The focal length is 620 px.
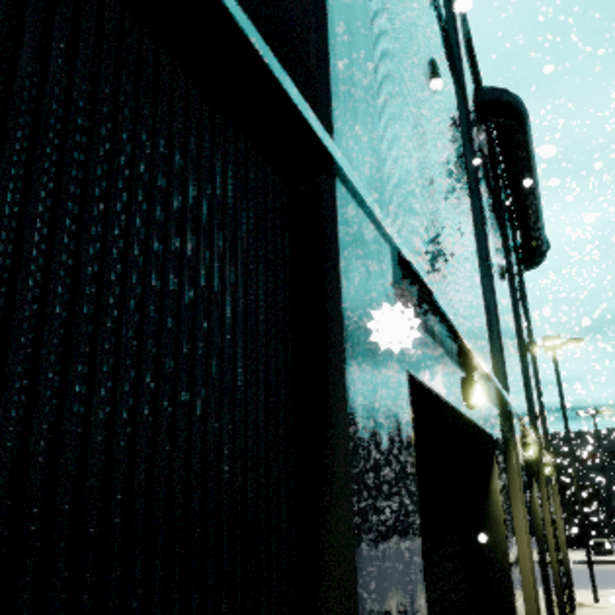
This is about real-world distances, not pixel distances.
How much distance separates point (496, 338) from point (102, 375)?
937 cm

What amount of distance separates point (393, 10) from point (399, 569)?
5.51m

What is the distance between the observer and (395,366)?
324 centimetres

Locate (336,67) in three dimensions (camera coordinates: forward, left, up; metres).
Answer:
(3.04, -0.15, 1.19)

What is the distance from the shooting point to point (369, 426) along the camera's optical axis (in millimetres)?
2672

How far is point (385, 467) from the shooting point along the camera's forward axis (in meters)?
2.80

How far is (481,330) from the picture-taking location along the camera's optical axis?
9372 mm

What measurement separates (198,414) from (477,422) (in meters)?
6.11

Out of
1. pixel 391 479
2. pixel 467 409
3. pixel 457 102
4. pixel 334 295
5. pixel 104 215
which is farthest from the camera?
pixel 457 102

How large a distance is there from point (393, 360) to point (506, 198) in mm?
22969

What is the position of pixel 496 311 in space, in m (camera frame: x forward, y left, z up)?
(10.29, -3.13, -0.05)

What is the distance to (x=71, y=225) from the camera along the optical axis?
1446 mm

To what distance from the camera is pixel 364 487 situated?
8.14ft

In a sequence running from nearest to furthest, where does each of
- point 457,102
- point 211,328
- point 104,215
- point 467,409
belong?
point 104,215 → point 211,328 → point 467,409 → point 457,102

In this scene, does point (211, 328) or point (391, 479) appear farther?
point (391, 479)

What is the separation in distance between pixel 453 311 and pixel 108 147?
230 inches

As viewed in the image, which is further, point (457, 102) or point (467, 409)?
point (457, 102)

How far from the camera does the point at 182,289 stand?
72.9 inches

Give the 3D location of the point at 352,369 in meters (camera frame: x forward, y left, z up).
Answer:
(2.56, -0.18, -0.25)

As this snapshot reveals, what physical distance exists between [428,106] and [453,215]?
1.53 m

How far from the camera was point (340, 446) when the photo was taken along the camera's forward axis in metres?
2.38

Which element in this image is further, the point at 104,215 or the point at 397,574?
the point at 397,574

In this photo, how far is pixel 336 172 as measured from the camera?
2.72 metres
